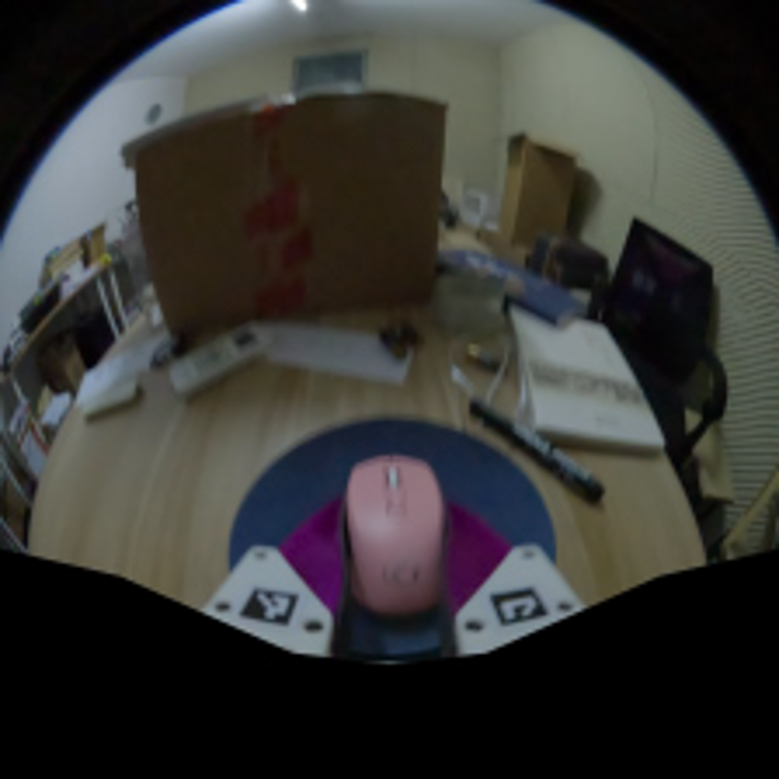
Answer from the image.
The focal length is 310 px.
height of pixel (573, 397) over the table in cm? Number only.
1.7
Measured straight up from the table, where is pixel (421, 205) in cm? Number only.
15.1
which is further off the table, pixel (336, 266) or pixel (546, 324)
pixel (336, 266)
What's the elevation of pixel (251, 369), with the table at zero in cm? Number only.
0.0
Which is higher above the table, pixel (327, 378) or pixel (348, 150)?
pixel (348, 150)
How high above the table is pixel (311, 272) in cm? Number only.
6.6
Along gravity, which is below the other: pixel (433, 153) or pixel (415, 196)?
pixel (415, 196)
